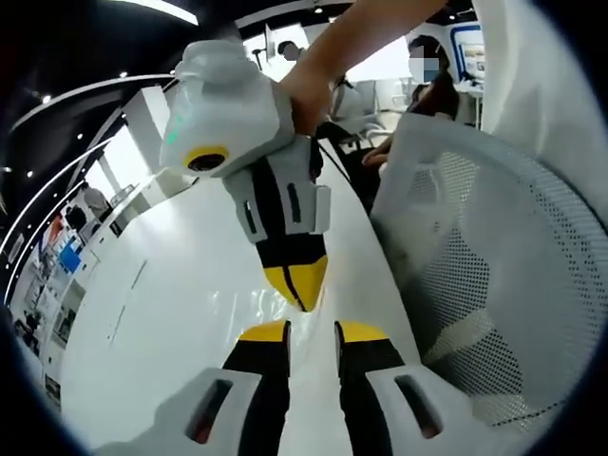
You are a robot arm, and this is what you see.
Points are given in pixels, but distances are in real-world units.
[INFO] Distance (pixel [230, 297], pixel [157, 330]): 6.1 inches.
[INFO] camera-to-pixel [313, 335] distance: 7.4 inches.
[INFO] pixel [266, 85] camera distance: 3.6 inches.
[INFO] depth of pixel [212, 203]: 20.3 inches.
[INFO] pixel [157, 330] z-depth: 8.7 inches.
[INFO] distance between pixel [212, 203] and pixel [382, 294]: 19.4 inches.
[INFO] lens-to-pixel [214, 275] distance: 11.5 inches.
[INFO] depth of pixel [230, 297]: 9.9 inches.
